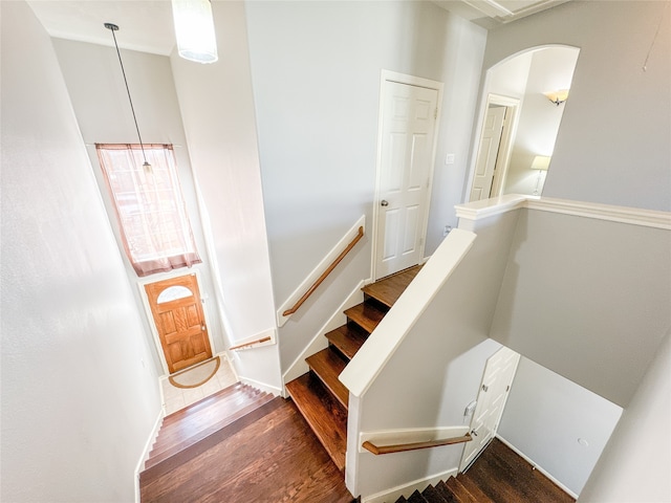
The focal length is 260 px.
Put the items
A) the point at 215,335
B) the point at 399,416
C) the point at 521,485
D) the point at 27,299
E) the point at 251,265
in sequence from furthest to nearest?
the point at 215,335 → the point at 521,485 → the point at 251,265 → the point at 399,416 → the point at 27,299

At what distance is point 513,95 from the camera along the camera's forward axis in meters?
3.54

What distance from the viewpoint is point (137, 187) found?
345 centimetres

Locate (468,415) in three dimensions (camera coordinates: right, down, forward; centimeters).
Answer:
(133, 165, 257)

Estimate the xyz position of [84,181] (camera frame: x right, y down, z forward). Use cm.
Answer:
(-243, -68, 248)

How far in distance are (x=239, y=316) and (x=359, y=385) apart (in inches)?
91.2

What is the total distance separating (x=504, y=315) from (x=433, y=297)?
1.21 metres

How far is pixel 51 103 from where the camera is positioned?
2.04 metres

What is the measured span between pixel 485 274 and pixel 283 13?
2.16 m

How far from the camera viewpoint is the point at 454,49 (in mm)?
2631

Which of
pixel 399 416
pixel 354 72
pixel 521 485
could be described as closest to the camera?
pixel 399 416

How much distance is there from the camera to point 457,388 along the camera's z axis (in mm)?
2203

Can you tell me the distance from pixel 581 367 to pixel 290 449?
2.20m

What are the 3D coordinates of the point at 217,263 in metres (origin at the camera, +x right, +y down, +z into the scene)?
(-1.65, 0.17, 3.58)

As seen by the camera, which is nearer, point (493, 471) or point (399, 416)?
point (399, 416)

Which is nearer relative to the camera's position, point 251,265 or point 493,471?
point 251,265

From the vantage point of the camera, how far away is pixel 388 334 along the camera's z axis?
1341mm

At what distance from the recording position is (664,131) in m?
1.96

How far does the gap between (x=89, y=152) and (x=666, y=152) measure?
5.61 m

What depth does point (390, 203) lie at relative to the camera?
8.59 ft

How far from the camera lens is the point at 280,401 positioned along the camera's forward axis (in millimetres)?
2336

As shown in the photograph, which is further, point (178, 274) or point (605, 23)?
point (178, 274)

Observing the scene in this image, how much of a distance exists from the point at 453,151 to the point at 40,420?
3.83 meters
